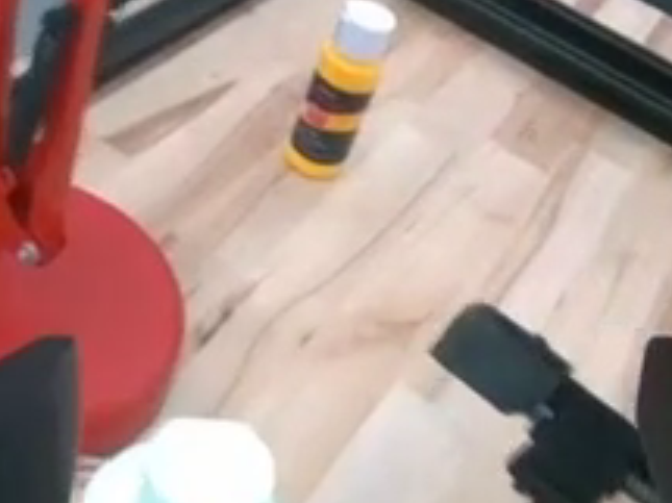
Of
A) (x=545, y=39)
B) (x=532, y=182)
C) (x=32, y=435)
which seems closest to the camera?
(x=32, y=435)

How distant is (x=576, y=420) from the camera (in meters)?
0.277

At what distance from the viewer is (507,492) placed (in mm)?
452

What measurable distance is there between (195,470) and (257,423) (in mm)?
223

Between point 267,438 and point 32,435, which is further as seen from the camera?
point 267,438

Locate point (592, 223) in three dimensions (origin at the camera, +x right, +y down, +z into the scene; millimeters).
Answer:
(152, -17, 610)

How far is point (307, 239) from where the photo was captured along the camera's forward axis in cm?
52.7

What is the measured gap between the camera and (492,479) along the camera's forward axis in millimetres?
454

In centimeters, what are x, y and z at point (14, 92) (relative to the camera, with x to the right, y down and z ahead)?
(-11.0, -5.5, 33.9)

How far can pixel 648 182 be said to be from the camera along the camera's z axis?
2.159ft

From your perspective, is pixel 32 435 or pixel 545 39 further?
pixel 545 39

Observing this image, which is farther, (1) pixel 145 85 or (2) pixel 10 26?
(1) pixel 145 85

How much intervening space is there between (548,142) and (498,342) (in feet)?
1.304

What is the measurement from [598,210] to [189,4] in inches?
11.17

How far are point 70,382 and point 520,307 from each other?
458mm

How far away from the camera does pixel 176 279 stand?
1.465 feet

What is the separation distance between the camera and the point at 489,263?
0.556 metres

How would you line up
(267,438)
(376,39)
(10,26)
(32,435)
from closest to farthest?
1. (32,435)
2. (10,26)
3. (267,438)
4. (376,39)

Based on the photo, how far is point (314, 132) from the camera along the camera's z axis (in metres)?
0.543

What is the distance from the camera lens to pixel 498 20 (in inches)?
28.44

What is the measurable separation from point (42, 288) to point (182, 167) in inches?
5.66

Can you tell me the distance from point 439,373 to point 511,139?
21.3 centimetres

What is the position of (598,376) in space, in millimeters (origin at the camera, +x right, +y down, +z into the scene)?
(132, 62, 520)
